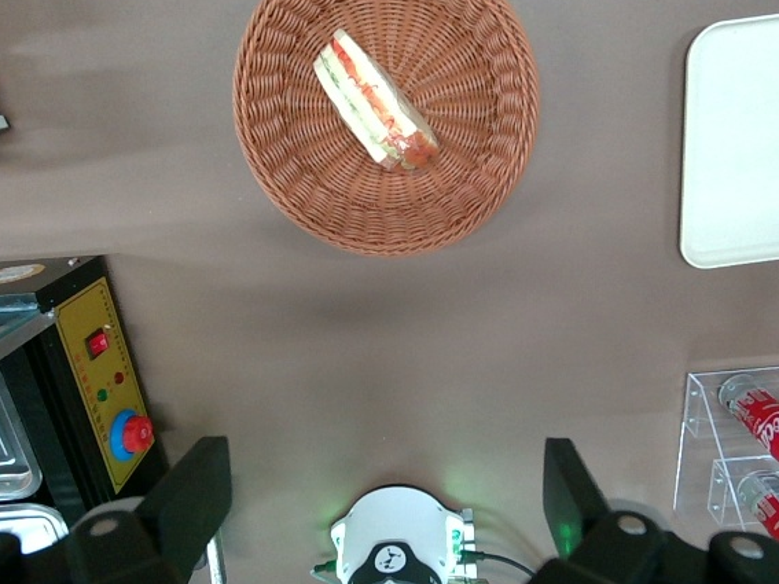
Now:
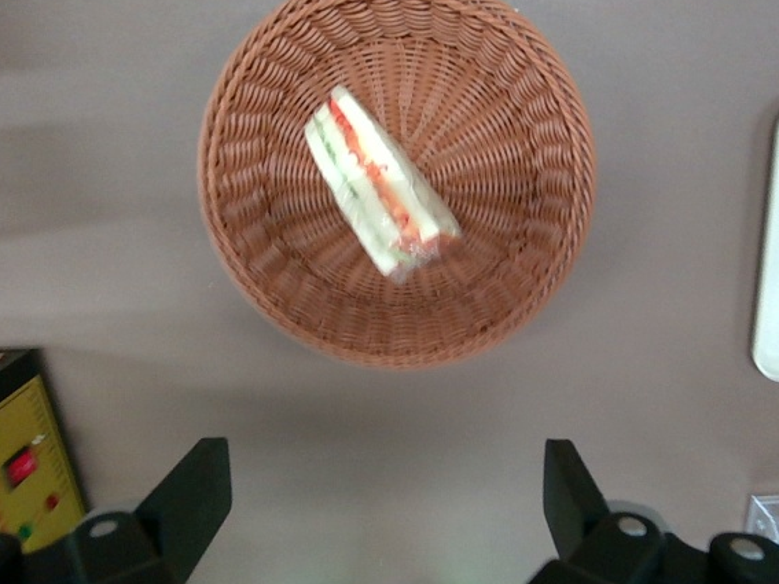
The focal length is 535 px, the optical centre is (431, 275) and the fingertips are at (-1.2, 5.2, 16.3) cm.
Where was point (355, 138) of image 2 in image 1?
[352, 66]
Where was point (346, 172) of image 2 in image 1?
[347, 92]
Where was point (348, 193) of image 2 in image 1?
[348, 107]
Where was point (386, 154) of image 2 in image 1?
[377, 77]
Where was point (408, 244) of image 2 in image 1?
[394, 139]
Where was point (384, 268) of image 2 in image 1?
[376, 159]
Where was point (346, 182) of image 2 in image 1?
[347, 99]
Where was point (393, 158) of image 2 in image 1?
[382, 79]
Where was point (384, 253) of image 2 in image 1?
[376, 146]
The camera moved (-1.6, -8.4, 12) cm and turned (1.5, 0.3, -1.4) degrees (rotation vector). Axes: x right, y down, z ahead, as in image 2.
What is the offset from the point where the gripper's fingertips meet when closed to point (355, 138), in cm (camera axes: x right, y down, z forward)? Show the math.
In image 1: (352, 66)
Lens distortion: small
Without the rotation = (352, 66) rotated by (-1.5, -0.3, 1.4) degrees = (355, 80)
Parallax in y = 80 - 138 = -58 px
Pixels from centre = 80 - 275 = -195 px
Depth = (focal length * move down - pixels from centre * move ahead) / parallax = (535 * (-8.4) - (-195) * 12) / (-58) = (-4494 - (-2340)) / (-58) = -2154 / (-58) = 37.1 cm
Right of the camera = (x - centre x) * depth / focal length = (355 - 431) * 37.1 / 535 = -5.3 cm
Down from the camera = (y - centre y) * depth / focal length = (138 - 275) * 37.1 / 535 = -9.5 cm
Offset = (right, down, depth) - fingertips = (-5.3, -9.5, 37.1) - (-1.2, 5.2, 16.3) = (-4.1, -14.7, 20.8) cm
If I closed now, would that point be between the fingertips? no
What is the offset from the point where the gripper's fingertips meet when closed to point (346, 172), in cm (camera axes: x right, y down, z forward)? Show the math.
In image 1: (347, 92)
Lens distortion: small
Without the rotation = (347, 92) rotated by (-1.5, -0.3, 1.4) degrees = (349, 105)
Parallax in y = 105 - 172 = -67 px
Pixels from centre = 105 - 275 = -170 px
Depth = (focal length * move down - pixels from centre * move ahead) / parallax = (535 * (-8.4) - (-170) * 12) / (-67) = (-4494 - (-2040)) / (-67) = -2454 / (-67) = 36.6 cm
Right of the camera = (x - centre x) * depth / focal length = (346 - 431) * 36.6 / 535 = -5.8 cm
Down from the camera = (y - centre y) * depth / focal length = (172 - 275) * 36.6 / 535 = -7.0 cm
Offset = (right, down, depth) - fingertips = (-5.8, -7.0, 36.6) - (-1.2, 5.2, 16.3) = (-4.6, -12.2, 20.3) cm
If I closed now, would that point be between the fingertips? no
